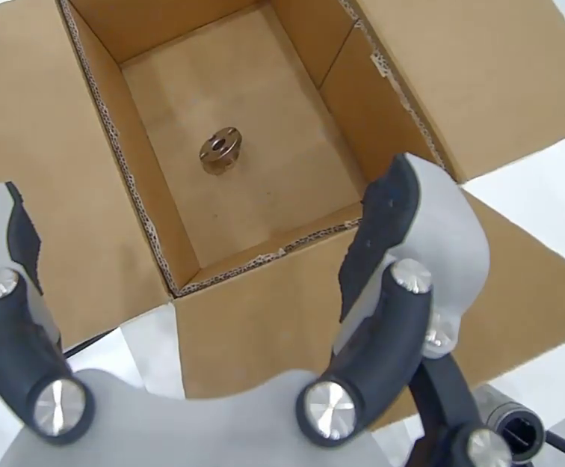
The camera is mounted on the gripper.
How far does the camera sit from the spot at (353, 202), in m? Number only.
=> 0.441
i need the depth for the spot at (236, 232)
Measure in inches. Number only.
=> 16.8
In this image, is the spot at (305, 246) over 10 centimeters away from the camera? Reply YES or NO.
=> YES
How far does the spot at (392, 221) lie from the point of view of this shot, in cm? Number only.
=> 9.5
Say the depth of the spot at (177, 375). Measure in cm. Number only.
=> 43.2
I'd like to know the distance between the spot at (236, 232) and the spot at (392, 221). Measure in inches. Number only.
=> 13.5
